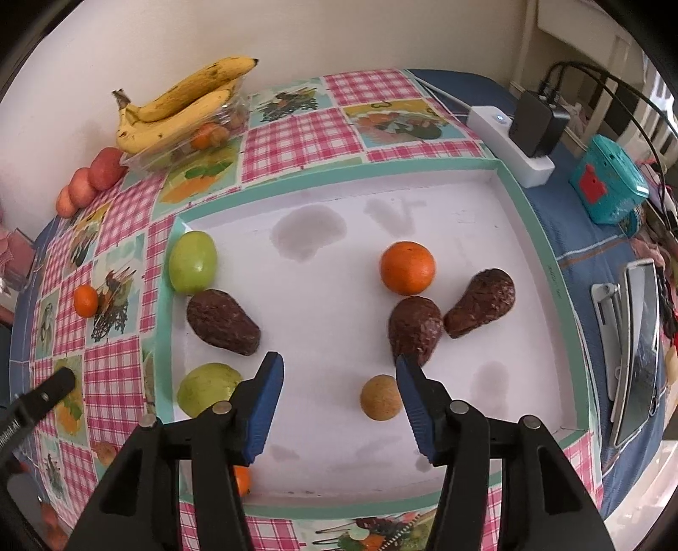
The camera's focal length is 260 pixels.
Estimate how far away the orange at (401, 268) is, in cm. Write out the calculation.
Actual size ≈ 3.4 cm
Edge pixels: (379, 268), (435, 268)
Size in pixels = 435 - 379 = 56 px
Depth = focal length · actual size / size in pixels = 260 · 3.4 / 56 = 15.8 cm
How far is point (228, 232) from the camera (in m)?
0.209
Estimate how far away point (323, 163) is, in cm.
22.1
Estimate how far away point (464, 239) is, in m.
0.181
